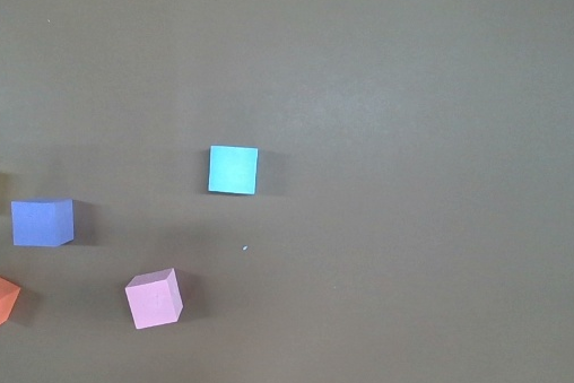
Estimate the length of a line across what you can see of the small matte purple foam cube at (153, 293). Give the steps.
Real span: about 7.3 cm
Edge pixels: (149, 274), (160, 325)
Span in the image = sqrt((160 - 149)^2 + (325 - 274)^2) = 52 px
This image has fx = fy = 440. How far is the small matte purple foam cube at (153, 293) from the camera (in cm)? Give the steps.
Distance = focal length * real span / span in the image = 440 * 7.3 / 52 = 61.8 cm
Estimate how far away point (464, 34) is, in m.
0.570
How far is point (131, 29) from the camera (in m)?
0.588
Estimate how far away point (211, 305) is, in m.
0.663
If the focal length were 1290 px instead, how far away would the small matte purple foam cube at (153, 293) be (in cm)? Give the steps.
Distance = focal length * real span / span in the image = 1290 * 7.3 / 52 = 181.1 cm
